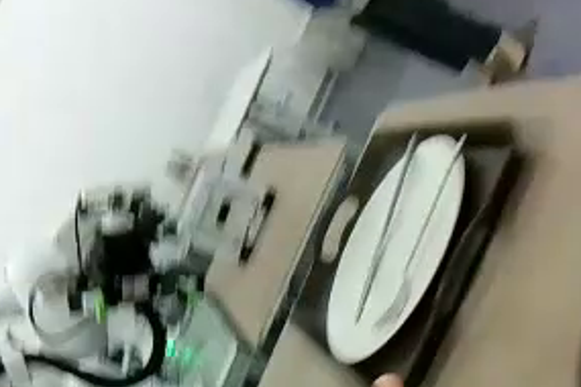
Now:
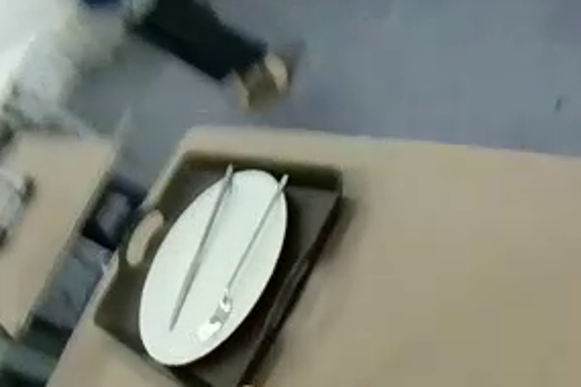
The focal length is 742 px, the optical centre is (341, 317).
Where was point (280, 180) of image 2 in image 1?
[458, 142]
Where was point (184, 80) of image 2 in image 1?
[428, 77]
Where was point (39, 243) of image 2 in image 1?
[277, 251]
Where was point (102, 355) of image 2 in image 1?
[302, 357]
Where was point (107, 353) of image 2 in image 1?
[305, 354]
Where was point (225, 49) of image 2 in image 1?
[453, 35]
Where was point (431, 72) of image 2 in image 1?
out of view
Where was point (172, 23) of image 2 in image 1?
[398, 16]
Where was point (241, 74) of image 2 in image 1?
[480, 61]
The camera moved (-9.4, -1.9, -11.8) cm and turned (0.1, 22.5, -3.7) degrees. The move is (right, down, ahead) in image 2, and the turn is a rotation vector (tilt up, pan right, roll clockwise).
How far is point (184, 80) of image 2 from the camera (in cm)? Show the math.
In image 1: (428, 77)
Lens distortion: too large to triangulate
Estimated depth ≈ 378.6 cm
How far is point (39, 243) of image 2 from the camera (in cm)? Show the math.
In image 1: (277, 251)
Lens distortion: too large to triangulate
Estimated depth ≈ 204.6 cm
